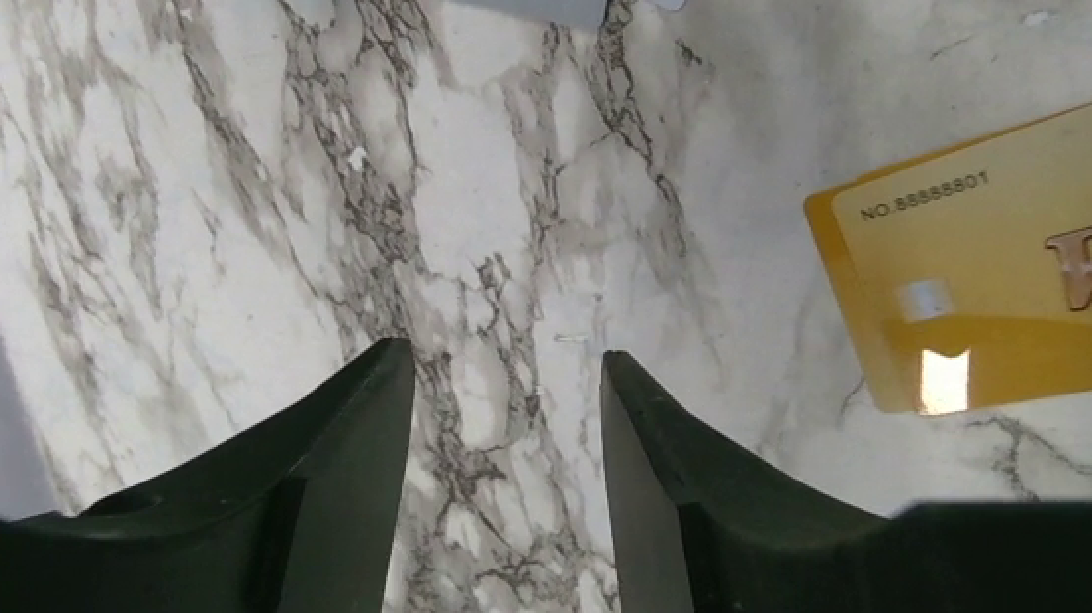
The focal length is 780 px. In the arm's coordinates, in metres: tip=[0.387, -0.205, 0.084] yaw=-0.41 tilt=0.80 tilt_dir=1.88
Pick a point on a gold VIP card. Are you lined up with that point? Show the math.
Gold VIP card: at (992, 263)
Where the gripper would land if lowered vertically: (651, 283)
Offset right in the picture ≈ 0.074 m
Offset up in the picture ≈ 0.017 m
Picture right, in the arm's axes = (cos(yaw), sin(yaw)) = (cos(-0.41), sin(-0.41)) = (0.917, -0.399)
Picture up, in the arm's axes = (-sin(yaw), cos(yaw)) = (0.399, 0.917)
Move = offset right × picture right + offset up × picture up = 0.074 × (0.917, -0.399) + 0.017 × (0.399, 0.917) = (0.075, -0.014) m
New position = tip + move = (0.387, -0.205) + (0.075, -0.014) = (0.462, -0.219) m
Distance to move = √(0.075² + (-0.014)²) = 0.076 m
Lined up (within 0.02 m)? 0.076 ≥ 0.02, so no
